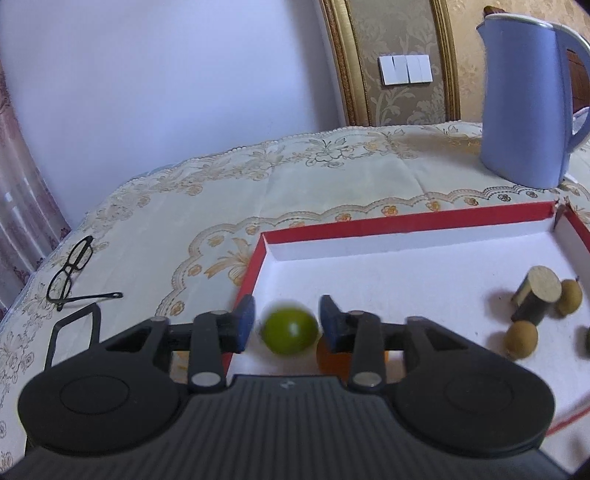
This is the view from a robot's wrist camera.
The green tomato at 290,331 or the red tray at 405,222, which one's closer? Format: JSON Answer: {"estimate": "green tomato"}
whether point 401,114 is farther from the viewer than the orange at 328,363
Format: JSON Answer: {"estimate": true}
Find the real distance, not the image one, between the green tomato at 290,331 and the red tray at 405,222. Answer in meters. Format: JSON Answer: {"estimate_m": 0.146}
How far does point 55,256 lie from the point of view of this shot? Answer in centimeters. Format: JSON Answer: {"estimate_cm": 42.1}
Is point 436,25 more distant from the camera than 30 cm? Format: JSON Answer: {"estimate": true}
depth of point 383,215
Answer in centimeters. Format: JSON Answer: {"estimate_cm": 28.6}
